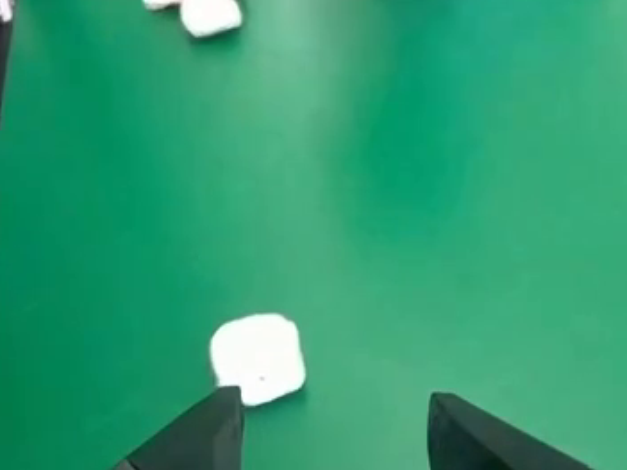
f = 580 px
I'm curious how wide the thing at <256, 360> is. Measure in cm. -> 3.3
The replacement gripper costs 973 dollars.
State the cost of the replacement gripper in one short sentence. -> The replacement gripper costs 973 dollars.
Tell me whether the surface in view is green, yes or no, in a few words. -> Yes, it's green.
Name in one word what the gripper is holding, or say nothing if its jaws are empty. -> Nothing
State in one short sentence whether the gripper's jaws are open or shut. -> The gripper's jaws are open.
